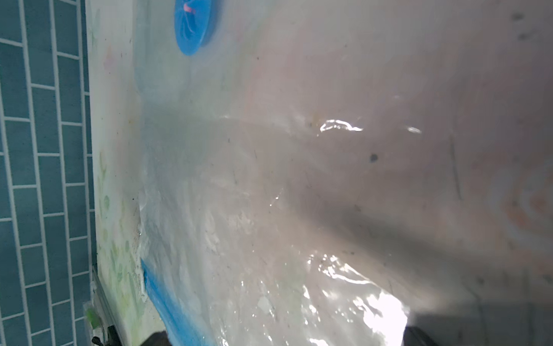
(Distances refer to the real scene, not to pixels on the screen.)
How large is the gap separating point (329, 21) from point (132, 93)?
28.6cm

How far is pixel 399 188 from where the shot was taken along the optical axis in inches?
3.75

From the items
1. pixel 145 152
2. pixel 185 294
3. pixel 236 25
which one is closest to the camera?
pixel 236 25

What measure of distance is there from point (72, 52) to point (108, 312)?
494 mm

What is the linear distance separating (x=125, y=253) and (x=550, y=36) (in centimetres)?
46.3

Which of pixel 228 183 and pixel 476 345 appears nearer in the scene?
pixel 476 345

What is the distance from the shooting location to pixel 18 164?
51.4 cm

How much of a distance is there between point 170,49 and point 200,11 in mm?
56

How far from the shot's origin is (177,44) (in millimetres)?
228

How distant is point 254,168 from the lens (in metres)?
0.156

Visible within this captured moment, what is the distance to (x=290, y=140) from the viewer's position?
0.134 metres

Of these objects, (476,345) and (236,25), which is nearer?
(476,345)

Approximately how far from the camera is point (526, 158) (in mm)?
71

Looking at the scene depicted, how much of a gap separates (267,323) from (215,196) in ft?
0.289

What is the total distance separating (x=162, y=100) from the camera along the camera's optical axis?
0.838 feet

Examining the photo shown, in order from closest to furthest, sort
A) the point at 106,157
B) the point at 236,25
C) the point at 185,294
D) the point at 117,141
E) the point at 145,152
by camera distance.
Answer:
the point at 236,25, the point at 185,294, the point at 145,152, the point at 117,141, the point at 106,157

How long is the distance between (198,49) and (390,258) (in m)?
0.186

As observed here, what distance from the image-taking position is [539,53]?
7.0 cm

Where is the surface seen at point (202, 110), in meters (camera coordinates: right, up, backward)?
(-0.056, 0.043, -0.199)

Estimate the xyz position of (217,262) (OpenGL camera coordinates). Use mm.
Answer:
(-44, -64, -190)

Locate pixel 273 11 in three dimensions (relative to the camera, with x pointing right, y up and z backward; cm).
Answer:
(-0.2, 7.8, -14.2)

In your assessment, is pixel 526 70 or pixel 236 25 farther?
pixel 236 25

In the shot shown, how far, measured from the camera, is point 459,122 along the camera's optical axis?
8.3 cm
